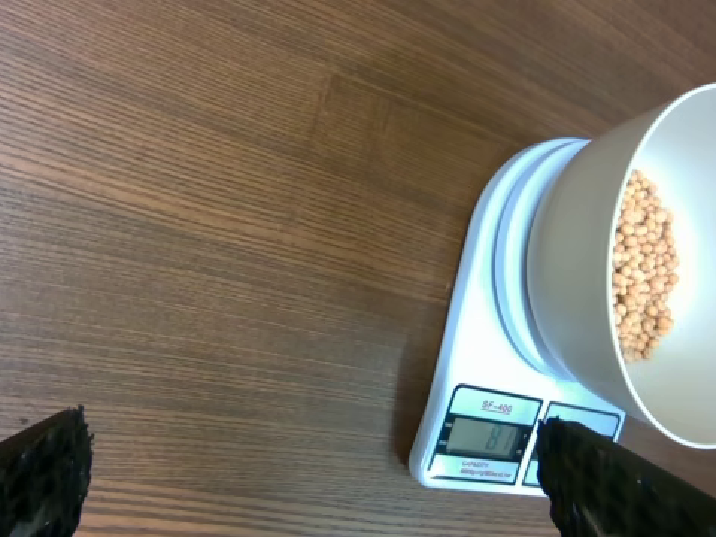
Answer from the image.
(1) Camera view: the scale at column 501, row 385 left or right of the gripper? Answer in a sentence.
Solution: With the gripper as reference, the scale at column 501, row 385 sits to the right.
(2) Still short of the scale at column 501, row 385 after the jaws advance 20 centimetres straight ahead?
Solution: nope
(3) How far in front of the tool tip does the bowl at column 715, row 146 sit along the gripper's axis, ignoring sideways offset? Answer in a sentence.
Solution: Ignoring sideways offset, the bowl at column 715, row 146 is ahead of the fingertips along the gripper's axis by 19.0 centimetres.
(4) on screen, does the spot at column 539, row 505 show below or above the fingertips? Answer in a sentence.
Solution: The spot at column 539, row 505 appears below the fingertips in the image.
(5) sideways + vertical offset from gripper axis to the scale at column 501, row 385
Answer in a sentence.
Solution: To center the scale at column 501, row 385 on the tool axis, the gripper moves 9.8 centimetres right and 10.4 centimetres down.
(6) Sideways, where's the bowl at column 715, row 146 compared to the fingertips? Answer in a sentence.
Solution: With respect to the gripper tips, the lateral displacement of the bowl at column 715, row 146 is 20.9 centimetres right.
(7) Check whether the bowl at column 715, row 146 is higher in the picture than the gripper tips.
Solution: Yep.
